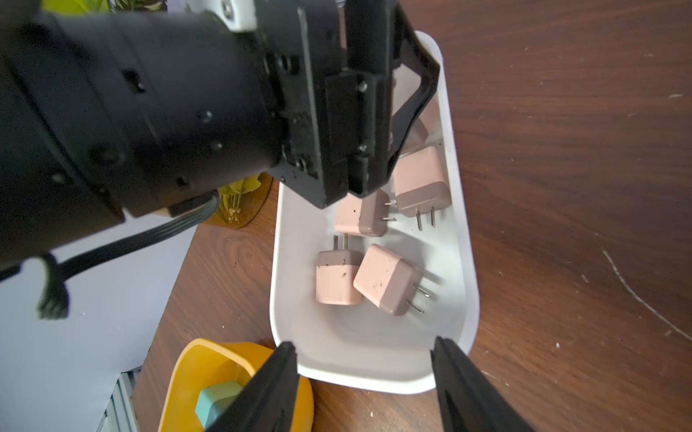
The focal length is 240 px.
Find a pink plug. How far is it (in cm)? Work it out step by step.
Location: (387, 278)
Edges: (380, 308), (406, 260)
Size in the image = sqrt((406 - 380)^2 + (308 - 260)^2) = 55 px
Real size ≈ 4.2 cm
Distance from the camera = focal length * real size / size in the image = 240 * 4.2 / 55 = 18.3 cm
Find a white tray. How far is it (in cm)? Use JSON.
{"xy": [361, 348], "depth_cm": 20.7}
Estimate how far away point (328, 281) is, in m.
0.223
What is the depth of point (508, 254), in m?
0.181
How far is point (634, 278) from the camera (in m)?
0.143
